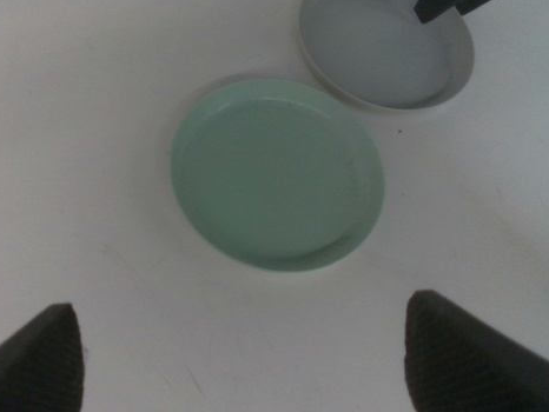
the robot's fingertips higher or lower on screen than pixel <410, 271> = lower
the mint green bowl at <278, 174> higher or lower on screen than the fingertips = higher
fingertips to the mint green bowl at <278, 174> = 0.349 m
